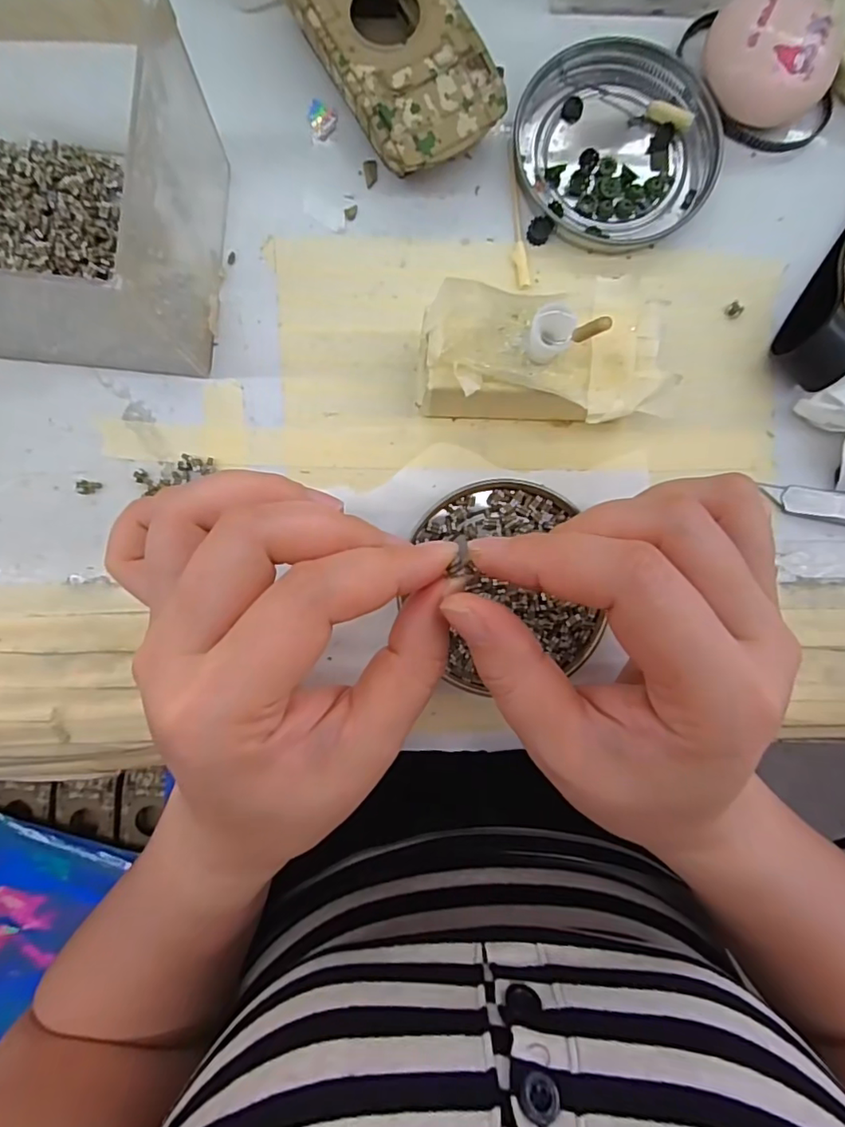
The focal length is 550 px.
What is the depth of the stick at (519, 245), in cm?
21.7
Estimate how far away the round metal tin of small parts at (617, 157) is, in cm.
21.7
